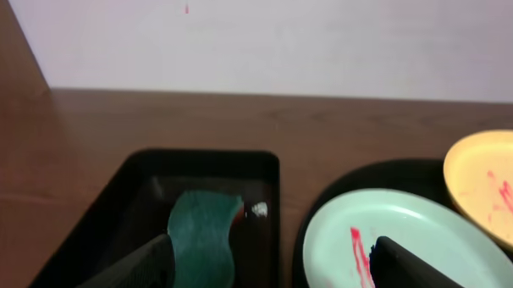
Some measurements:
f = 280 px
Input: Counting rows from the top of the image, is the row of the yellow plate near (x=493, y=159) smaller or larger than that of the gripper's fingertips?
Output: smaller
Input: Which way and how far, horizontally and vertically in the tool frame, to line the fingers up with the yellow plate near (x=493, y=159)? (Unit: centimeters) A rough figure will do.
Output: right: 28 cm, down: 9 cm
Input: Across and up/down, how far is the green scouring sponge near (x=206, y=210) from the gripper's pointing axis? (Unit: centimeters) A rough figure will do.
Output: left: 7 cm, down: 10 cm
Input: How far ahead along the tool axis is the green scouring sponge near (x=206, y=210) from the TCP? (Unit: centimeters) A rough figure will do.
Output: about 15 cm
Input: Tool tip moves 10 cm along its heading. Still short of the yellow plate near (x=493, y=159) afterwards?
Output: yes
